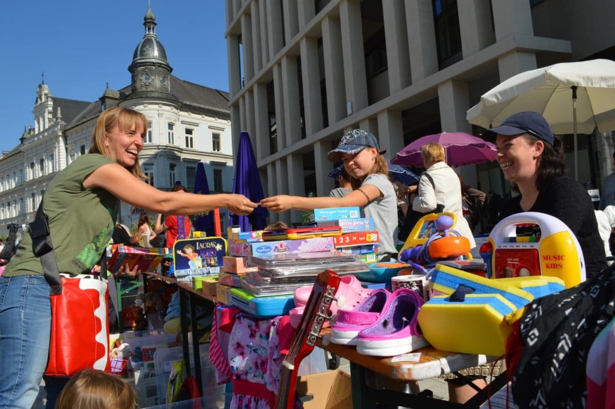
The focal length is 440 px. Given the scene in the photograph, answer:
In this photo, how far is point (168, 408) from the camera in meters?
2.72

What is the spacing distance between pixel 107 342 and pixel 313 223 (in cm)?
124

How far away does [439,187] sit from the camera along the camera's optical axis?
14.8 feet

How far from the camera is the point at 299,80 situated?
1991cm

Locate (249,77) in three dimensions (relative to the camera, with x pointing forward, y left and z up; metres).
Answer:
(21.34, 2.80, 6.12)

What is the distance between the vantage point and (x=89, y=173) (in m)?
2.04

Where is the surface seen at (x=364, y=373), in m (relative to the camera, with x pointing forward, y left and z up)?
(1.25, -0.16, -0.48)

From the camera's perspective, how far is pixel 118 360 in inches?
147

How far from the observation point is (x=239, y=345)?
2.05m

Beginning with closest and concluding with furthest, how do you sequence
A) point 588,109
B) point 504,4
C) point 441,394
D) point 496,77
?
1. point 441,394
2. point 588,109
3. point 504,4
4. point 496,77

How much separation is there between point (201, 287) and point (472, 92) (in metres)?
10.2

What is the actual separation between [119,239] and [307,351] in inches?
194

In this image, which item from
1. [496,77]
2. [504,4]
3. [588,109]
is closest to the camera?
[588,109]

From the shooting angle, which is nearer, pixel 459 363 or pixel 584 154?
pixel 459 363

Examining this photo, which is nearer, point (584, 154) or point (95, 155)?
point (95, 155)

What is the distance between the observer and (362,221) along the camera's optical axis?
2479 mm

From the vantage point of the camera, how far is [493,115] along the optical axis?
19.3 ft

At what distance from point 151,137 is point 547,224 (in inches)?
1440

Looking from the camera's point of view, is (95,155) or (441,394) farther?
(441,394)

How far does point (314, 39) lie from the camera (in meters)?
16.3

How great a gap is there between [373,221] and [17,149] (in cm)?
6588

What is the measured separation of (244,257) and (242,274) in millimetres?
122

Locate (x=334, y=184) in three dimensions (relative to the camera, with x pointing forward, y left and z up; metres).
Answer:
(14.95, -0.90, 0.67)
